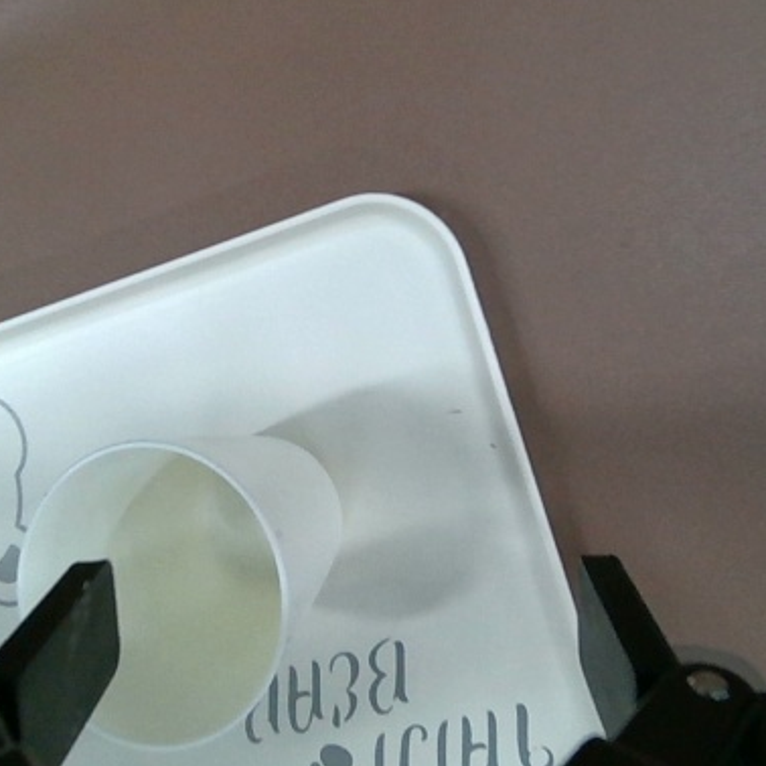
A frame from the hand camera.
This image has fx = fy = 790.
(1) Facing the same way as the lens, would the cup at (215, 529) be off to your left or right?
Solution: left
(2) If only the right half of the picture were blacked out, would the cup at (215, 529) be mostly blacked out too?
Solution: no
